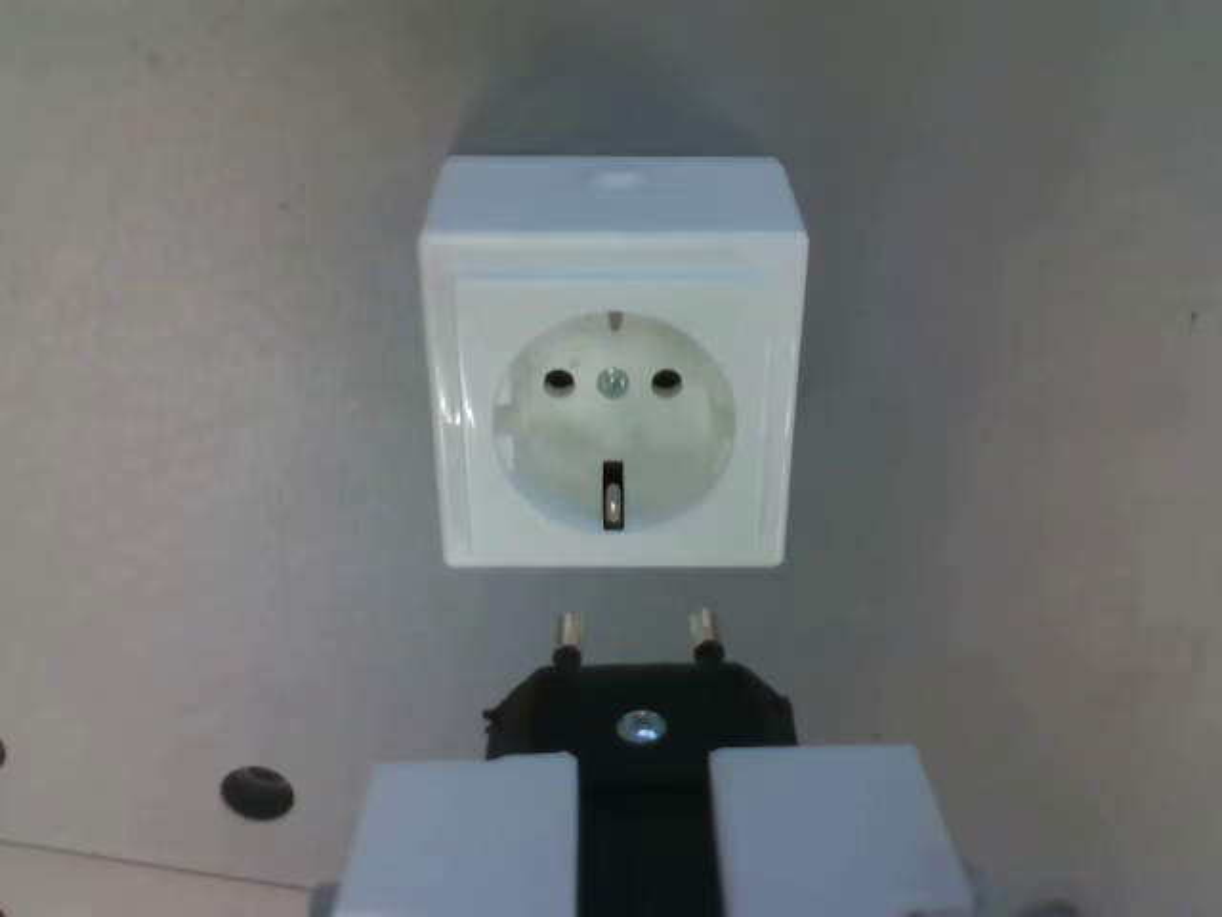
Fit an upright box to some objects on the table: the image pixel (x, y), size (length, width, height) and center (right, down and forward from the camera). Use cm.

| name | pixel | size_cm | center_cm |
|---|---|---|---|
| white power socket | [613, 344] | [6.1, 5.9, 5.2] | [0.0, -2.0, 20.8] |

